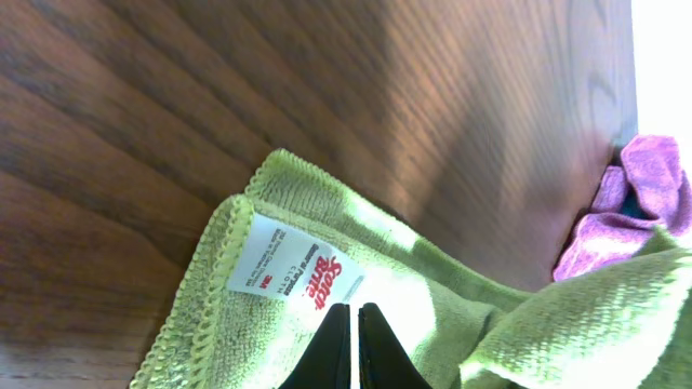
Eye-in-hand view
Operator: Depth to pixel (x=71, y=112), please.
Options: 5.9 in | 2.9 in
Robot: 2.9 in
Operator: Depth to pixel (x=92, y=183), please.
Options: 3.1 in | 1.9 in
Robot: 3.1 in
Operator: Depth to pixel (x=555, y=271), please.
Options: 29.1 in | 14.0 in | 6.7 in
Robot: 14.0 in
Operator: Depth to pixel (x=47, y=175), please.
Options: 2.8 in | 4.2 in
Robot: 2.8 in
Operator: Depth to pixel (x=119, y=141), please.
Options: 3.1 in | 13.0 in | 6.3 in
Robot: 3.1 in
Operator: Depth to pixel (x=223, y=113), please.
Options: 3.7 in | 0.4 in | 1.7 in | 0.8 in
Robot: 3.7 in
